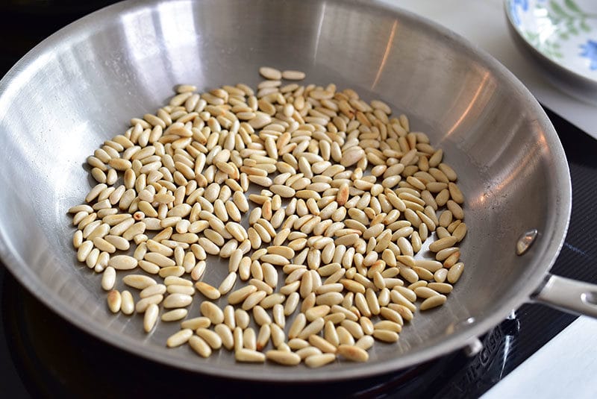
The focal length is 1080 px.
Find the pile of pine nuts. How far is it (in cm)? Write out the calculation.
Position in the image: (289, 231)
Opposite edges: (69, 210), (466, 231)
Size in the image = √((466 − 69)² + (231 − 210)²) = 398 px
Real size ≈ 18.0 cm
Depth = focal length × real size ÷ size in the image = 1080 × 18.0 ÷ 398 = 48.8 cm
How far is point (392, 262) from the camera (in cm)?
47.2
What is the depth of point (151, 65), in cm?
53.8
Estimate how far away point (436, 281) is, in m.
0.47
